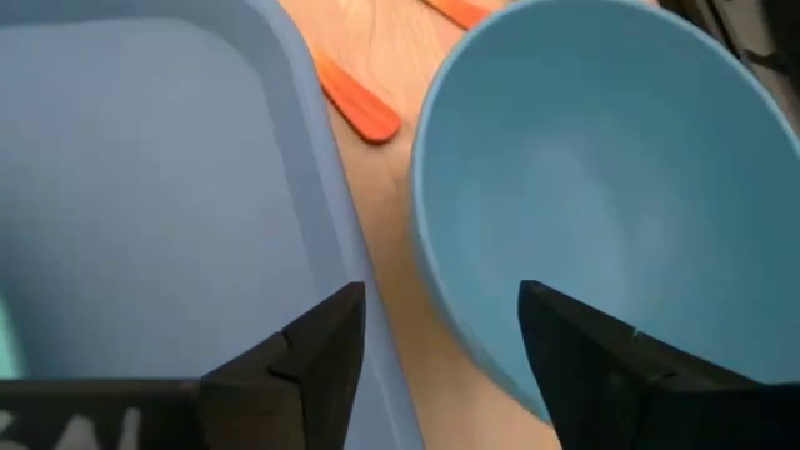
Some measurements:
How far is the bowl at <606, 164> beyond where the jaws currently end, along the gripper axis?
Approx. 0.088 metres.
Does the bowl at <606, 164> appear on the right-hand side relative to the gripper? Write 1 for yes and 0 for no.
1
